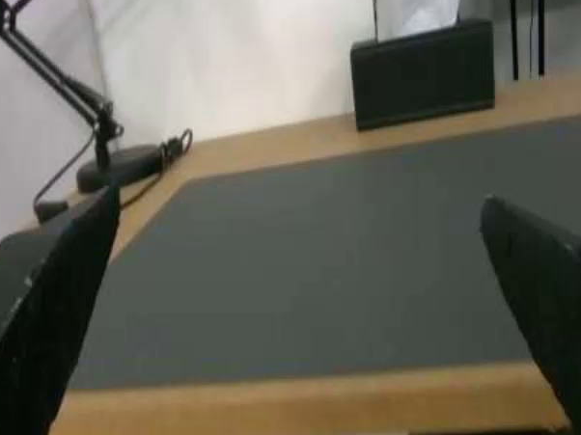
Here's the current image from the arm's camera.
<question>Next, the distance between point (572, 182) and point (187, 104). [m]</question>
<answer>0.674 metres</answer>
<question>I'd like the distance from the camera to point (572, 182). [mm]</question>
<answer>413 millimetres</answer>
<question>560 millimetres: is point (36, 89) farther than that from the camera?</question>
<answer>yes</answer>
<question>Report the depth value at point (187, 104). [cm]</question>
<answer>90.2 centimetres</answer>
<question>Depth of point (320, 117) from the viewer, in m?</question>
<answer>0.873 metres</answer>
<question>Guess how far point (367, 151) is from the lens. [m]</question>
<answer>0.615 metres</answer>
